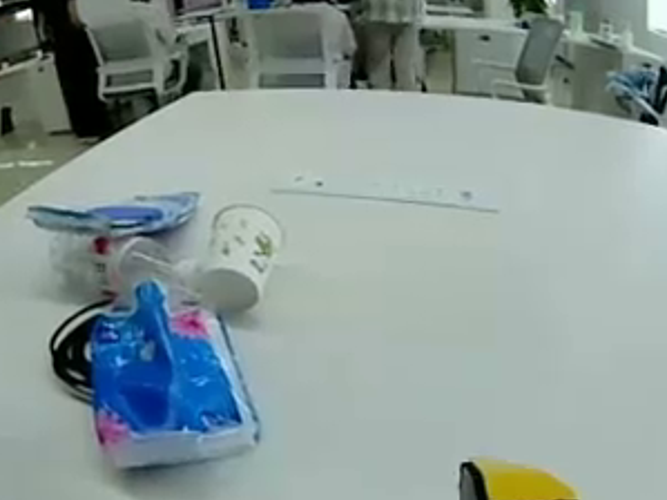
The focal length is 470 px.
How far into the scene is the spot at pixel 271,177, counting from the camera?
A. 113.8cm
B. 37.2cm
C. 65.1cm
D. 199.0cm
C
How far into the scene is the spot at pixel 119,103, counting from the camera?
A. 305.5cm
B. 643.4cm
A
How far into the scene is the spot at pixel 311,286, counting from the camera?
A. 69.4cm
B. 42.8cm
B
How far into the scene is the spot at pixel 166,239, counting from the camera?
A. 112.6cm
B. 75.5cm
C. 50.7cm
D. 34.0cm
C
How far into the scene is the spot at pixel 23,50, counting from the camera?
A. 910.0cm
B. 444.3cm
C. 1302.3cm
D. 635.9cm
B
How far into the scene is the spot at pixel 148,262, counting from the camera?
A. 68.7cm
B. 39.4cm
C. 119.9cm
B
